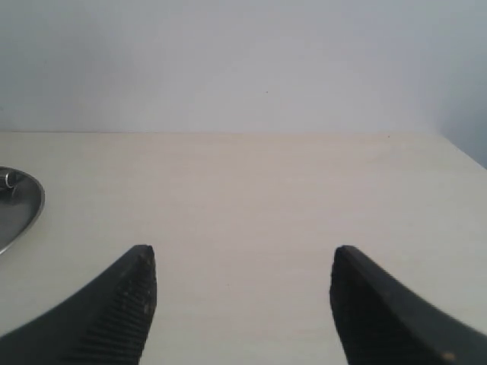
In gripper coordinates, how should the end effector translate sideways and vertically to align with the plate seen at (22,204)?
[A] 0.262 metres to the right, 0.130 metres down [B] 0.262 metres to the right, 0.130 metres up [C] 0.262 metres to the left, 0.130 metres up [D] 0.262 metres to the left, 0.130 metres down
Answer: [D]
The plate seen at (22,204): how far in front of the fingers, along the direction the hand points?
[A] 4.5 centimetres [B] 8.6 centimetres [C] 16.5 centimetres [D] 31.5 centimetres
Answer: [D]
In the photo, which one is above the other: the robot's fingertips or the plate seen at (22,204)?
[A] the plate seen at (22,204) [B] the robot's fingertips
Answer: [A]
